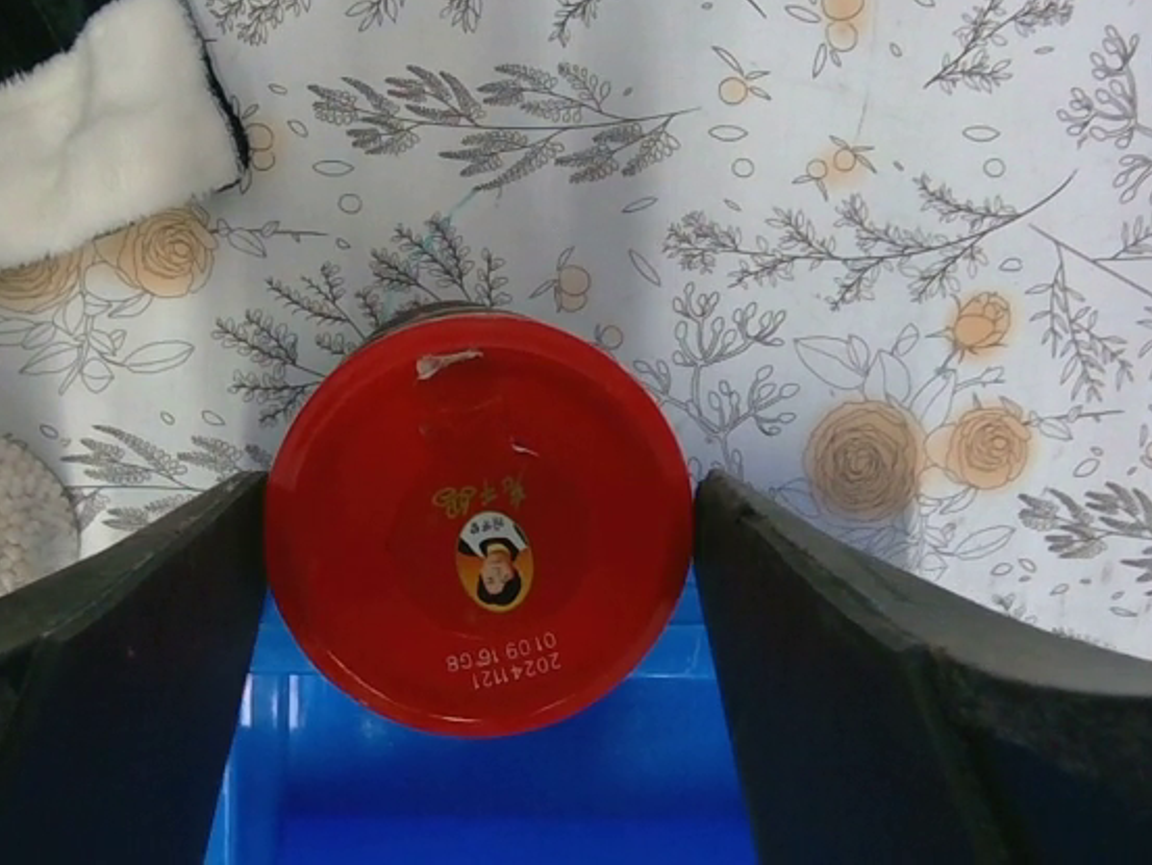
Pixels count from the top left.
The true width of the red-lidded jar at (478,488) is 0.064 m.
In this image, the depth of the adjoining blue tray at (607,786) is roughly 0.283 m.
Along the camera's viewing axis, the red-lidded jar at (478,488) is 0.135 m out.
Going straight from the adjoining blue tray at (607,786) to the red-lidded jar at (478,488) covers 0.190 m.
